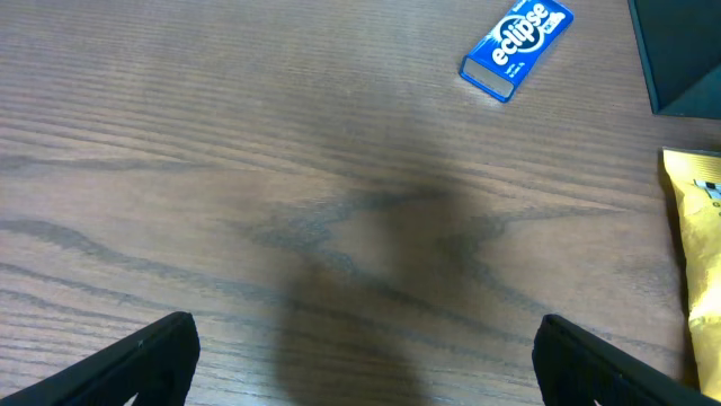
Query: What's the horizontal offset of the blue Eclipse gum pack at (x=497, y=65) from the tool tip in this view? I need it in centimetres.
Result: Right: 8.3 centimeters.
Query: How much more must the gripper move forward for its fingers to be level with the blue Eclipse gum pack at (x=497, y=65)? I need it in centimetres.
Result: Around 17.0 centimeters.
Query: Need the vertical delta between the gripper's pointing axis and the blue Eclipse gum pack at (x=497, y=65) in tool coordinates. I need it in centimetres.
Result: Up: 5.0 centimeters.
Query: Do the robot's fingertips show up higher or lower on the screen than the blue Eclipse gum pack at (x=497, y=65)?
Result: Lower.
